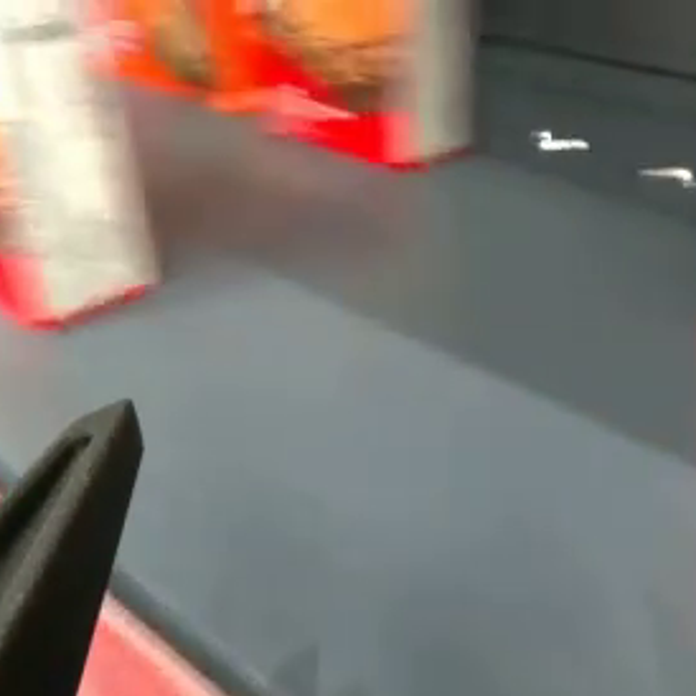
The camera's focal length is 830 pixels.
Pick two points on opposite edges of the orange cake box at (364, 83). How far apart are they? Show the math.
Actual size ≈ 11.7 cm
Edges: (257, 83), (471, 83)
Apparent size = 471 - 257 = 214 px
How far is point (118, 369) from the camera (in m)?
0.30
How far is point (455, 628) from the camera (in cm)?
21.6
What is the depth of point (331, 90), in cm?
42.9
